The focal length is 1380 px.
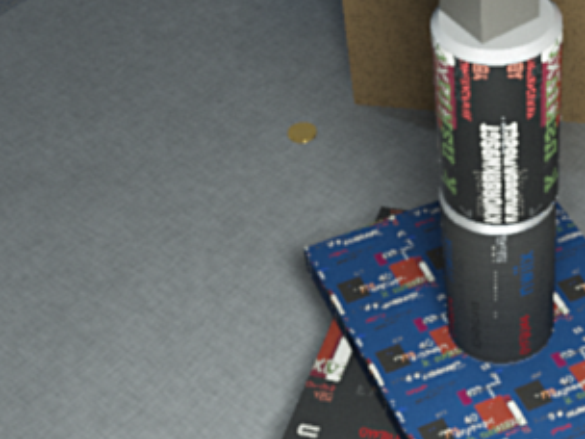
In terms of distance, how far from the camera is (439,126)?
0.727 m

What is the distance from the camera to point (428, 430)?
2.662 ft

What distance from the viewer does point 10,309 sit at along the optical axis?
1.005 meters

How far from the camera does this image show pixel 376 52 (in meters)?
1.077

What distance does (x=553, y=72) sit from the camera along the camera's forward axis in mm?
686

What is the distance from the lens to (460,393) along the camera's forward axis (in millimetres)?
827

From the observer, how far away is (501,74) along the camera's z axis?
671mm

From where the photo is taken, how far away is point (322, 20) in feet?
3.960
